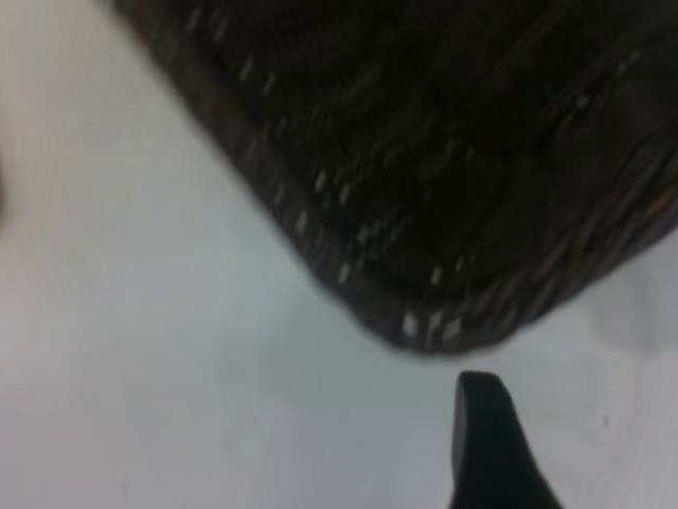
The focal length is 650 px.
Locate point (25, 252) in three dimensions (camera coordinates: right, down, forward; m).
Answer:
(-0.185, -0.001, 0.385)

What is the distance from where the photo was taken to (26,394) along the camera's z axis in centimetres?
41.0

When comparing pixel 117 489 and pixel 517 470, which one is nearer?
pixel 517 470

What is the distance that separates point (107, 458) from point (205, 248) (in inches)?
6.15

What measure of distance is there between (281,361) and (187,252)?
7.5 centimetres

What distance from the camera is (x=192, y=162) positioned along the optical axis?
0.320 meters

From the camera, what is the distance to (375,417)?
0.993ft

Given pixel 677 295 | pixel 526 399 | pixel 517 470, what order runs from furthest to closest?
pixel 526 399 → pixel 677 295 → pixel 517 470

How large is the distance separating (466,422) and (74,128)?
1.009ft

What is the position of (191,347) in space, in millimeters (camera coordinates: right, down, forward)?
(-78, 49, 344)

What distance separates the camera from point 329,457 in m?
0.318

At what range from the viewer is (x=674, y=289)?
0.781 ft

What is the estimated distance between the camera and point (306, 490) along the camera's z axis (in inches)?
12.91

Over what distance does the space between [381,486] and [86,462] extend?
196 mm

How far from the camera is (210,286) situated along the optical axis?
331mm

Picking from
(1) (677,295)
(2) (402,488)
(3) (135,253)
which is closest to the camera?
(1) (677,295)

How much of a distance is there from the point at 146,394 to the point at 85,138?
0.472 ft

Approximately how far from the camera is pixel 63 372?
1.283 ft

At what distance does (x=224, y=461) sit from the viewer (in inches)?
13.73

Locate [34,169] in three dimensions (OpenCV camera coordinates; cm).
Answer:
(-17.1, -4.8, 36.8)

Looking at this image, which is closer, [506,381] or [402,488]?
[506,381]

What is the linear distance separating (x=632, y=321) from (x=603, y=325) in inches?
0.40

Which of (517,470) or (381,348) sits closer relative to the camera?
(517,470)
